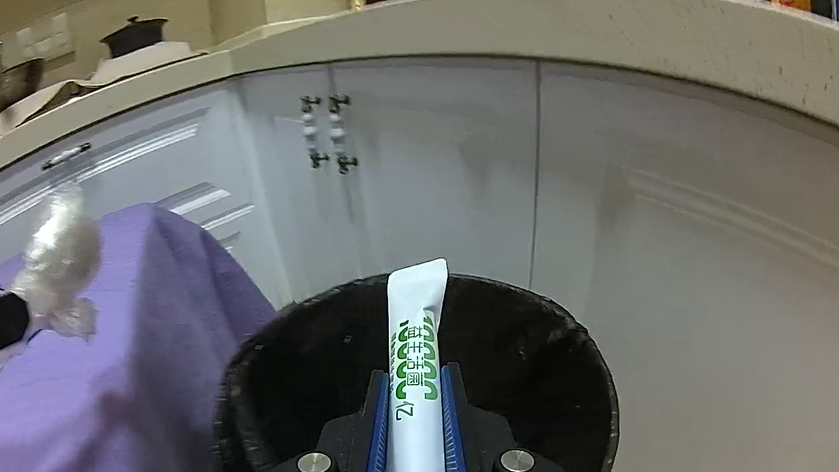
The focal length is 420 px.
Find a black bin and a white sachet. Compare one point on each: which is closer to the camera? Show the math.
Black bin: at (571, 366), depth ≈ 29.1 cm
White sachet: at (416, 372), depth ≈ 11.7 cm
Compare the depths: 11.7 < 29.1
Closer: white sachet
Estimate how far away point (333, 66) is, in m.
0.528
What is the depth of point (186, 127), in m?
0.768
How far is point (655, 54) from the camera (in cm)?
21.0
